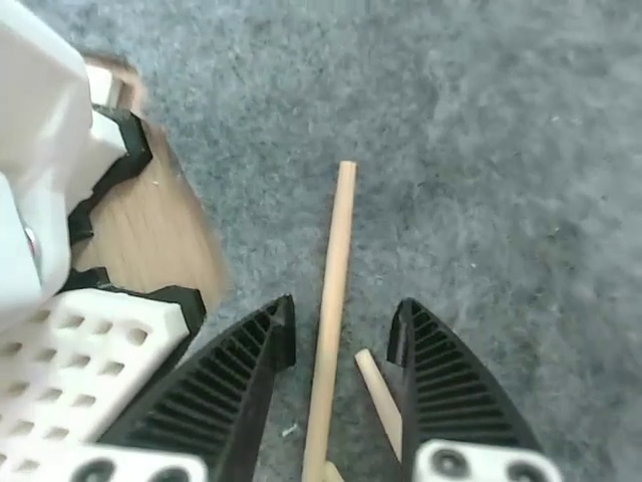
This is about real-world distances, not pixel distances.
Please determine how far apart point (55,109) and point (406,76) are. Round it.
Roughly 10 cm.
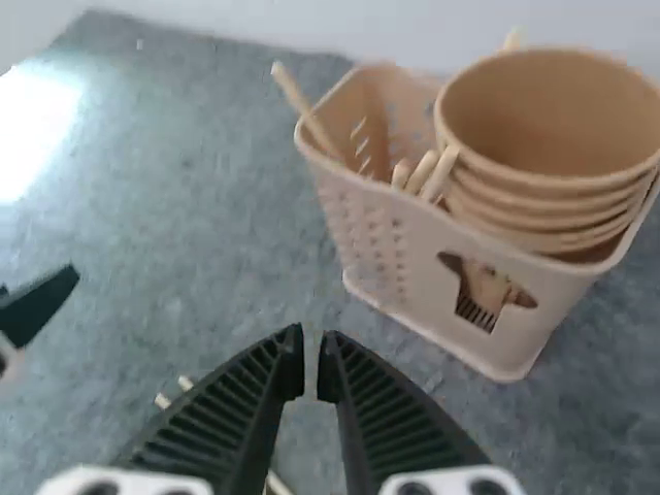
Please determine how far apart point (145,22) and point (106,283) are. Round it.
Roughly 38 cm.
